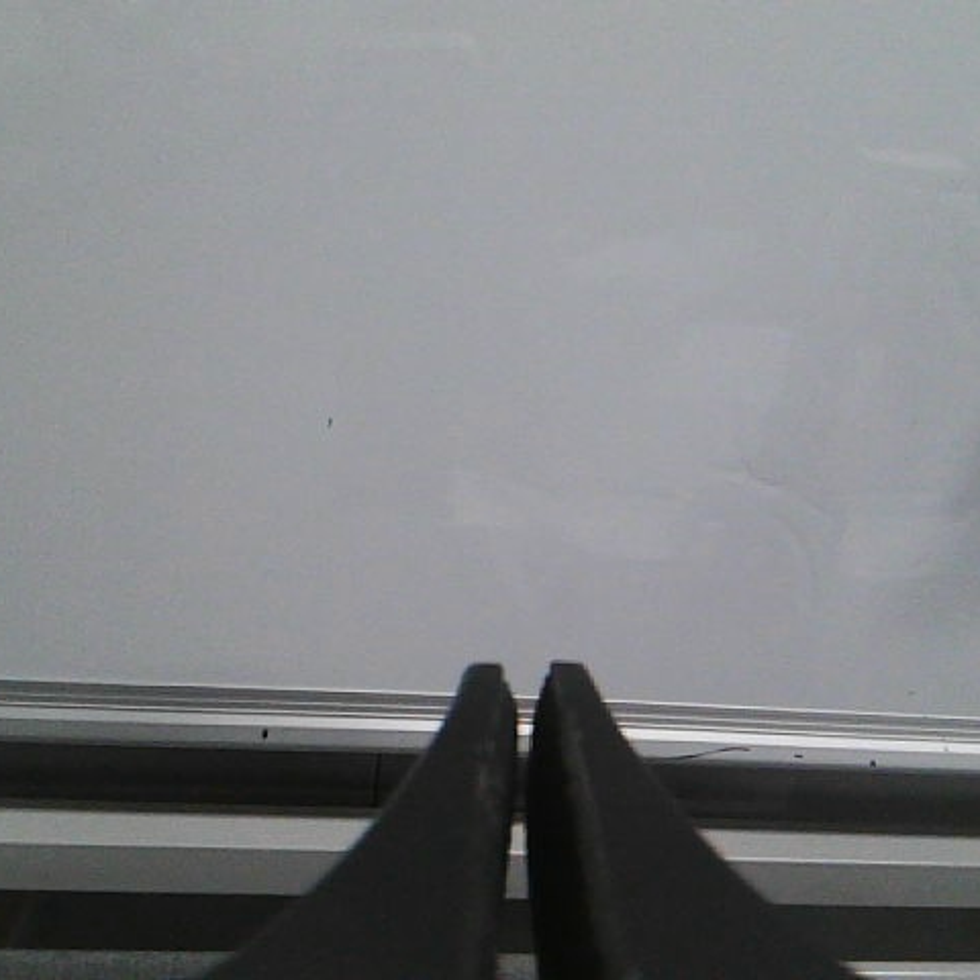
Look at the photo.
Gripper aimed at the whiteboard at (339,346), within 30 mm? Return JSON. Answer: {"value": false}
Distance from the jaw tips to the whiteboard along the approach axis? (Unit: millimetres) Return JSON. Answer: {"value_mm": 163}
